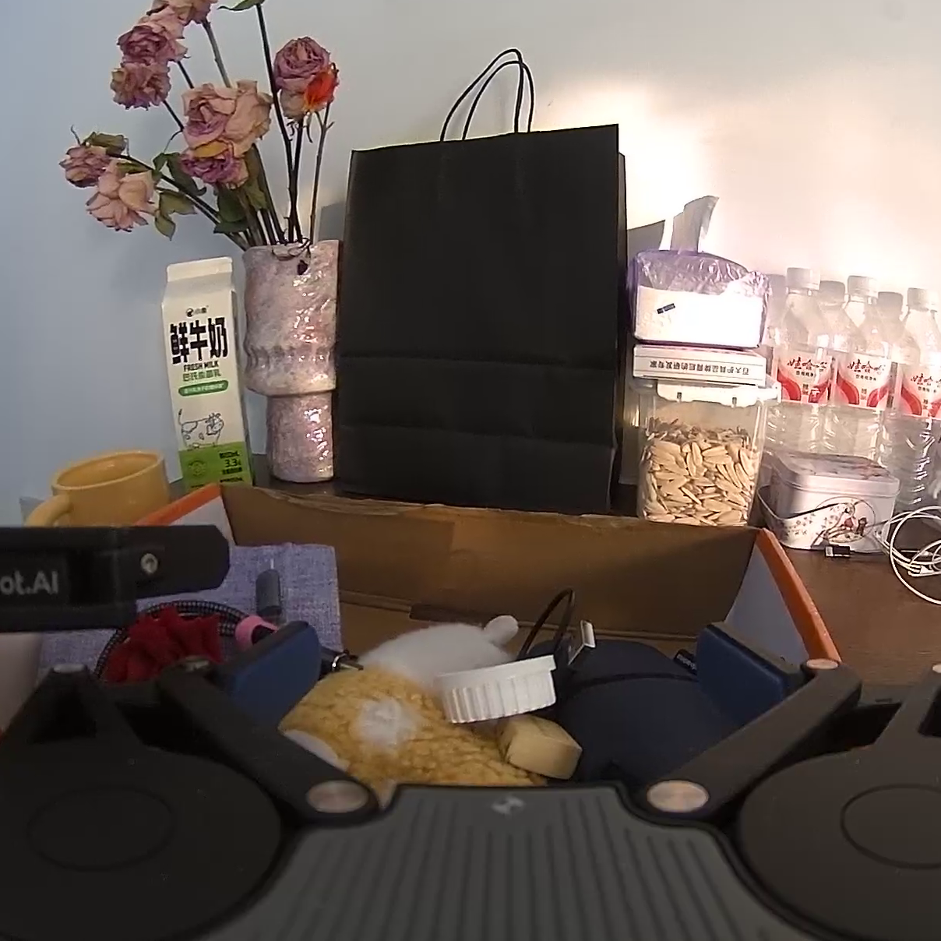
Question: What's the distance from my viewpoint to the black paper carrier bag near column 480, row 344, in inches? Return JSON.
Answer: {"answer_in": 19}

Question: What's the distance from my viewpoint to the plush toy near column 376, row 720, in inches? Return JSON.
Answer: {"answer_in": 7}

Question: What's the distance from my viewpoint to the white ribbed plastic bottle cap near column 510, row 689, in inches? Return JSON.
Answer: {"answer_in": 7}

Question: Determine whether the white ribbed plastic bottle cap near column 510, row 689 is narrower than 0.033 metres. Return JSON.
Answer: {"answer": true}

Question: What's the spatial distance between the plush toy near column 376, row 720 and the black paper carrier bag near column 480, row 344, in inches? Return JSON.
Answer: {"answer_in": 14}

